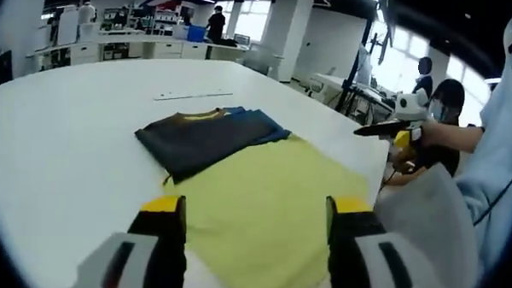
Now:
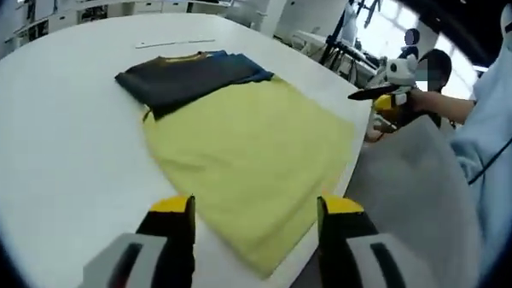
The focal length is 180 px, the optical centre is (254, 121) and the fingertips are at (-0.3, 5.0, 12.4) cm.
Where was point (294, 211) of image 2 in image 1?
[304, 268]
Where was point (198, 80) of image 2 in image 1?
[216, 143]
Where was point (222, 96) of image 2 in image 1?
[239, 158]
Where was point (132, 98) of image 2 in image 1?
[152, 158]
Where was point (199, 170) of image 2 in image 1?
[214, 235]
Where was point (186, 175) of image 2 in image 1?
[202, 239]
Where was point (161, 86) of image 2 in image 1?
[180, 149]
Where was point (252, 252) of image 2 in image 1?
out of view
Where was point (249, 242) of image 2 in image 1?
out of view
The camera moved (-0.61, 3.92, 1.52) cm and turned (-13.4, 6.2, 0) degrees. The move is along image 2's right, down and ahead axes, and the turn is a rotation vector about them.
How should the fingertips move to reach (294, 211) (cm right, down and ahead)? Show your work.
Match in image 1: (304, 268)
Lens distortion: too large to triangulate
Depth ~ 18.5 cm
Right of the camera ~ 4.6 cm
Down from the camera ~ 10.3 cm
Offset = (right, down, depth) - fingertips = (4.6, 10.3, 18.5) - (-0.3, 5.0, 12.4) = (4.9, 5.3, 6.1) cm
Between the fingers? no
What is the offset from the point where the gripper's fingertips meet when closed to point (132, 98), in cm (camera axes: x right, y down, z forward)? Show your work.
Match in image 1: (152, 158)
Lens distortion: too large to triangulate
Depth ~ 24.4 cm
Right of the camera ~ -20.0 cm
Down from the camera ~ -3.7 cm
Offset = (right, down, depth) - fingertips = (-20.0, -3.7, 24.4) - (-0.3, 5.0, 12.4) = (-19.7, -8.7, 12.0) cm
Between the fingers? no
